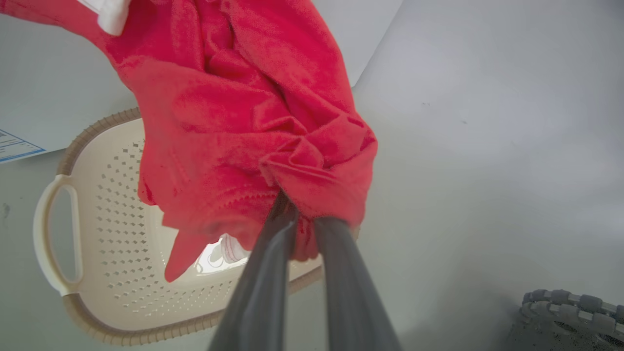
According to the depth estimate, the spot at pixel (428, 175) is 47cm from the camera.
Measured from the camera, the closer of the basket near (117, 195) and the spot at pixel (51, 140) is the basket near (117, 195).
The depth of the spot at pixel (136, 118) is 27cm.
